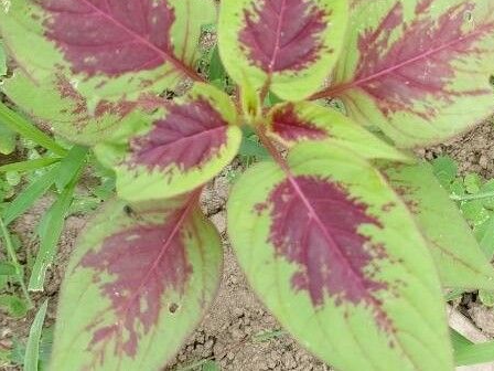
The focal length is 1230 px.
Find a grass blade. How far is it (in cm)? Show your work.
Position in the image: (56, 218)
Edge pixels: (33, 290), (79, 146)
Size in the image = sqrt((79 - 33)^2 + (290 - 146)^2) = 151 px
Physical size ≈ 5.0 cm
Distance from the camera = focal length * physical size / size in the image = 1230 * 5.0 / 151 = 40.7 cm
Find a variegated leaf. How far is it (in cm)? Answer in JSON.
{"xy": [286, 1], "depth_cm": 32.6}
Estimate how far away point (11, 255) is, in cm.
44.5
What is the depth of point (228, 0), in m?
0.322
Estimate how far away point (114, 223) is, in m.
0.344
